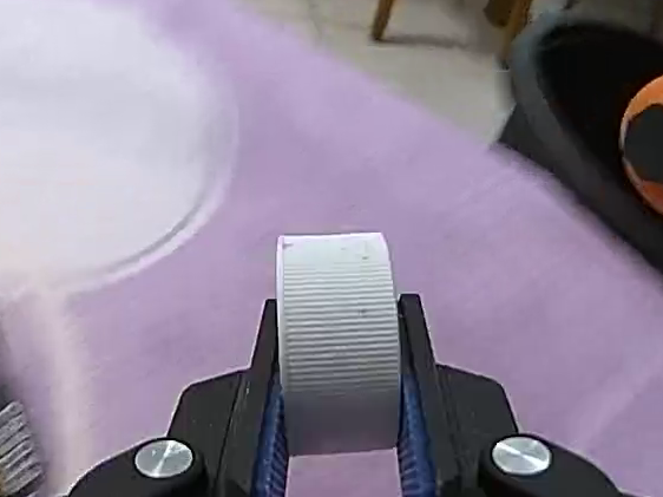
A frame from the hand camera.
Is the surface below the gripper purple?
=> Yes, the surface is purple.
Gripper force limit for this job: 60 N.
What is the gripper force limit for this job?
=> 60 N
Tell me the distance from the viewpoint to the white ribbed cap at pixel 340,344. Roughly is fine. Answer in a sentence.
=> From where the picture was taken, the white ribbed cap at pixel 340,344 is about 0.09 m away.
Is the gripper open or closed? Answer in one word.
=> Closed
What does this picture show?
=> A black gripper holds a white ribbed object above a purple surface, with a round white item on the left and a dark container on the right.
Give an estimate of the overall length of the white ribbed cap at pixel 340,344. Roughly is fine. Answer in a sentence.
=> Measured end to end, the white ribbed cap at pixel 340,344 is approximately 0.03 m.
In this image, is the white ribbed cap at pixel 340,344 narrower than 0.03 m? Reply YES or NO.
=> YES
